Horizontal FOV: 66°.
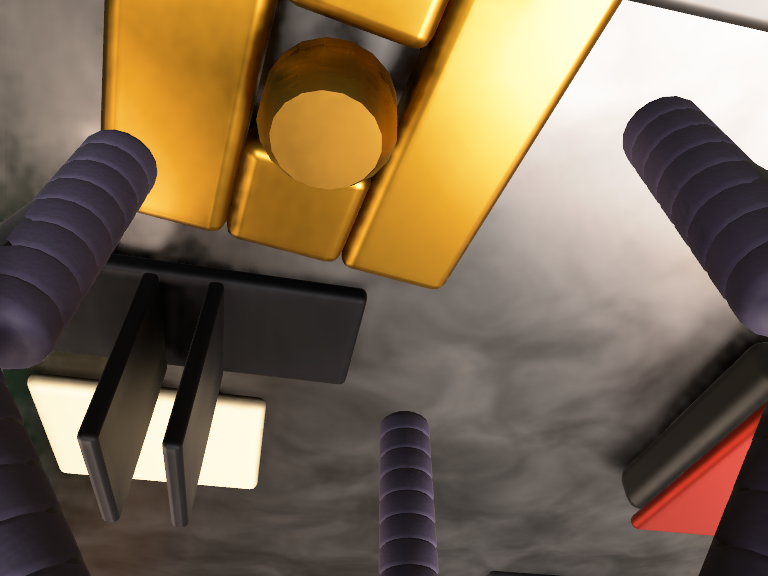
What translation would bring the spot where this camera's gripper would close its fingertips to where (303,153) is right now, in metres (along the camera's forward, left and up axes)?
(0.019, 0.022, 0.028)

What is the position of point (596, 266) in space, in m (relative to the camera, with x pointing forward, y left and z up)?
(0.229, -0.083, 0.008)

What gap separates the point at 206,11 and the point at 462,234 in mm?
99

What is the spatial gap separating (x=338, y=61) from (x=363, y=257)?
0.247 feet

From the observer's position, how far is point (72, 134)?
187 mm

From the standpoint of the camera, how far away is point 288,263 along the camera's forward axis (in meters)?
0.227

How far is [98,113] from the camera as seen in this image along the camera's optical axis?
0.182 m

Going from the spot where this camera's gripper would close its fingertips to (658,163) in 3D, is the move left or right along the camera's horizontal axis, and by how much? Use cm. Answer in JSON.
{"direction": "right", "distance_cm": 4.2}

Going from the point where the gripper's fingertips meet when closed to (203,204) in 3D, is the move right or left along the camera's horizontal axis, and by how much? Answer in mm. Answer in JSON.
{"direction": "left", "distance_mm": 59}

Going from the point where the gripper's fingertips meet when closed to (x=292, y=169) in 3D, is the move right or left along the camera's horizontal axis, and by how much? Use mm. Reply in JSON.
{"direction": "left", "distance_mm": 26}

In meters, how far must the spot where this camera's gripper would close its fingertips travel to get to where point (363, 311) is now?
0.109

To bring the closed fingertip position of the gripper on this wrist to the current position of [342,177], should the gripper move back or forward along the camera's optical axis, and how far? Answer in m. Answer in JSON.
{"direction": "forward", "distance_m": 0.024}

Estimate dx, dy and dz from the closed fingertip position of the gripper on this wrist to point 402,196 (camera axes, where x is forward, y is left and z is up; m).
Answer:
(0.053, -0.004, 0.023)

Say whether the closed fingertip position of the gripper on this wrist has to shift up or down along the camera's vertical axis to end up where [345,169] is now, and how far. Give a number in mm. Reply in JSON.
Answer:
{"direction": "up", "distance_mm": 25}

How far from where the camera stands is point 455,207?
0.186 metres

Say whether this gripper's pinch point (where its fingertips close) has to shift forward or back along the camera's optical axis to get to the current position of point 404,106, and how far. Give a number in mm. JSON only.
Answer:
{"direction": "forward", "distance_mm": 36}

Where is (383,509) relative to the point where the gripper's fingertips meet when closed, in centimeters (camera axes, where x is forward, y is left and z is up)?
(1.5, 0.2, -6.0)

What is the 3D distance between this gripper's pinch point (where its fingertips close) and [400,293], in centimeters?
11.0

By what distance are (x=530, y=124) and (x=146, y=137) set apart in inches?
4.28

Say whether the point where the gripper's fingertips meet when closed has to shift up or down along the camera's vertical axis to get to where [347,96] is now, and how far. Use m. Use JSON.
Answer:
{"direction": "up", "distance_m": 0.039}
